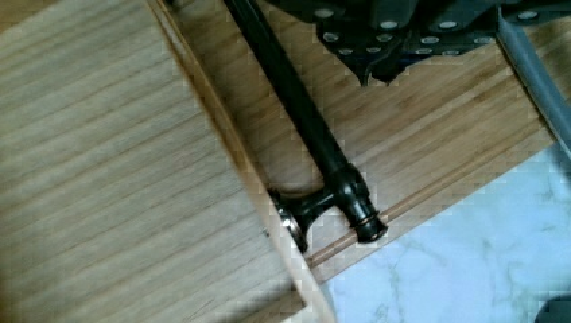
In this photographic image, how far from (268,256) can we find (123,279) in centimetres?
12.8

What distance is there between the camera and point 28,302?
1.191 ft

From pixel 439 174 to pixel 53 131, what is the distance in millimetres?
345

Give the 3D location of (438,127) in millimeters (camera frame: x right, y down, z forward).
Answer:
(127, -26, 362)

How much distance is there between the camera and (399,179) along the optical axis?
0.360 metres

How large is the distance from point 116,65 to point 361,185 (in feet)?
0.807

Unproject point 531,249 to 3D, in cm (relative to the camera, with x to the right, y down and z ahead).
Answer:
(20.5, 7.9, 35.7)

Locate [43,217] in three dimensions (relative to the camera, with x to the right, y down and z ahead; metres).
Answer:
(-0.220, 0.054, 0.370)

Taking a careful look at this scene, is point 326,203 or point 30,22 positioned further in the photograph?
point 30,22

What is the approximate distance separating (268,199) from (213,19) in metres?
0.197

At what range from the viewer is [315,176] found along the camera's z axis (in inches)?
14.25

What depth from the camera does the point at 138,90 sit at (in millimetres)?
375

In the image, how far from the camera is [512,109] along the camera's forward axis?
35.9 centimetres

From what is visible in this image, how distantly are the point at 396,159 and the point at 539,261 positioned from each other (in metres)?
0.148

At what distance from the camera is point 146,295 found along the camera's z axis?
361 mm

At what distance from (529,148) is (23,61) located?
0.457m

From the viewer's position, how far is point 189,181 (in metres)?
0.367

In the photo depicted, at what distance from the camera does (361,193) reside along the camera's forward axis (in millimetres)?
299

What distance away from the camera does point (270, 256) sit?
14.06 inches
